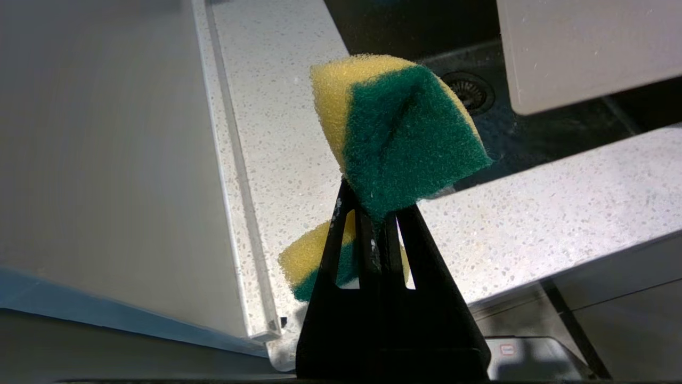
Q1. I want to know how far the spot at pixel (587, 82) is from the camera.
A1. 337 millimeters

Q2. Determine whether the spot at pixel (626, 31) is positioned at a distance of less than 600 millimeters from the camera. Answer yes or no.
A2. Yes

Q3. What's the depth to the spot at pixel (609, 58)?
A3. 330 millimeters

